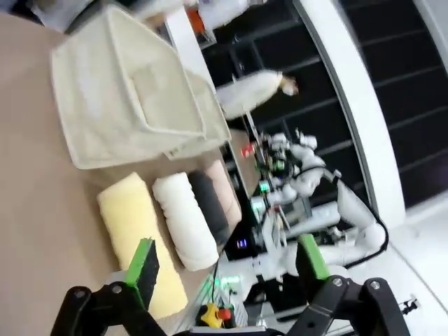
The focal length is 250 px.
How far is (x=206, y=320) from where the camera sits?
728 millimetres

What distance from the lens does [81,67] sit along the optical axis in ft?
1.005

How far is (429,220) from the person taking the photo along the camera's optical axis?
319.6 centimetres

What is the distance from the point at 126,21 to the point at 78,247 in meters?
0.368

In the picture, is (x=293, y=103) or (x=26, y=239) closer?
(x=26, y=239)

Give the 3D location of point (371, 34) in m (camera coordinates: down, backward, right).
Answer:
(-2.432, -3.481, 2.626)

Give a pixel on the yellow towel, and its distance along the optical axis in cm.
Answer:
(132, 231), 33.9 cm

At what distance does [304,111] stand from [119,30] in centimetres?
433.7

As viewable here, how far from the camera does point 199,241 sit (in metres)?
0.505

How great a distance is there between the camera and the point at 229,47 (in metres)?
4.331

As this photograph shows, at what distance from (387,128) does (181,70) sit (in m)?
4.300

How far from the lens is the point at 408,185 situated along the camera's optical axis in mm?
3652

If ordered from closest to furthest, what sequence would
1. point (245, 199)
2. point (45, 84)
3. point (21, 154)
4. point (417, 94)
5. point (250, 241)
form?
1. point (21, 154)
2. point (45, 84)
3. point (245, 199)
4. point (250, 241)
5. point (417, 94)

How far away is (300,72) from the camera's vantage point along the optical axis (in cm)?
420.2

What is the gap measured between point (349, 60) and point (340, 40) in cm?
40.4

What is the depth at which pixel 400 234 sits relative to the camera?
132.82 inches

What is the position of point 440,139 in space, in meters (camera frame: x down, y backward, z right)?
(-0.587, -3.366, 3.964)

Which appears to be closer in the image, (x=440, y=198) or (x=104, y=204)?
(x=104, y=204)
